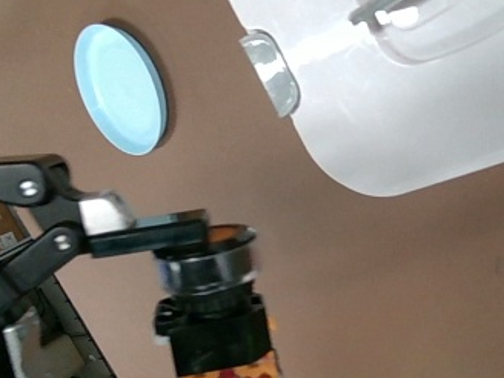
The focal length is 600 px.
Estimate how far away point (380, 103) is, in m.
0.397
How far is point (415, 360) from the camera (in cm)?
71.4
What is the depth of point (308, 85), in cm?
42.5
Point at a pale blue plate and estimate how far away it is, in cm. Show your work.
Position in the image: (122, 91)
Edge pixels: (90, 26), (151, 149)
Size in pixels = √((151 − 90)² + (149 − 26)²) = 137 px
True size ≈ 18.3 cm
Depth = focal length × true size ÷ size in pixels = 600 × 18.3 ÷ 137 = 80.1 cm
